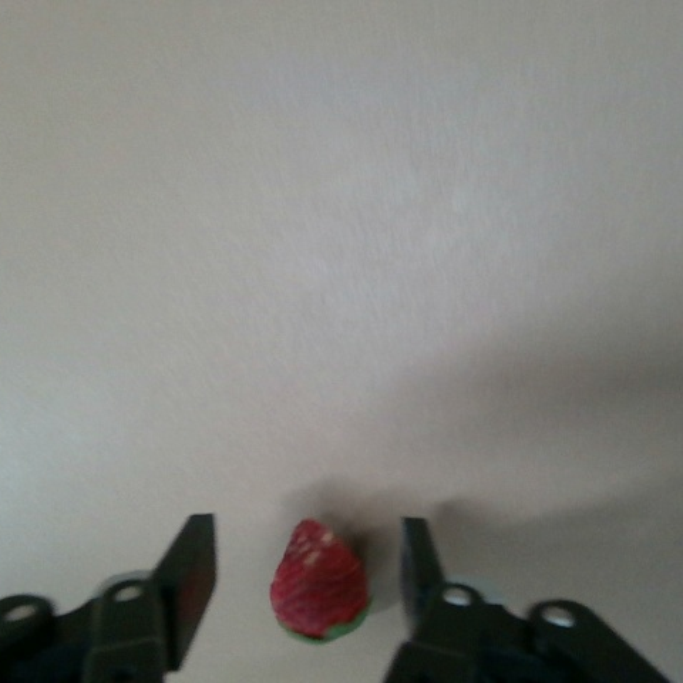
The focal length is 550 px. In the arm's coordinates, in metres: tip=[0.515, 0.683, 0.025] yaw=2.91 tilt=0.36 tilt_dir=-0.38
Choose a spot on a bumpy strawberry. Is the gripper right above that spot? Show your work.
Bumpy strawberry: at (319, 589)
Going straight down, the gripper lands at: (344, 510)
Error right in the image ≈ -0.001 m
Error up in the image ≈ -0.019 m
Image right, in the arm's axes = (cos(yaw), sin(yaw)) = (cos(2.91), sin(2.91)) = (-0.973, 0.230)
Image up, in the arm's axes = (-sin(yaw), cos(yaw)) = (-0.230, -0.973)
Move = error right * image right + error up * image up = -0.001 * (-0.973, 0.230) + (-0.019) * (-0.230, -0.973) = (0.005, 0.018) m
Goal = tip + move = (0.515, 0.683) + (0.005, 0.018) = (0.520, 0.701) m
Length of the move = sqrt(0.005^2 + 0.018^2) = 0.019 m
Lined up (within 0.02 m)? 0.019 < 0.02, so yes
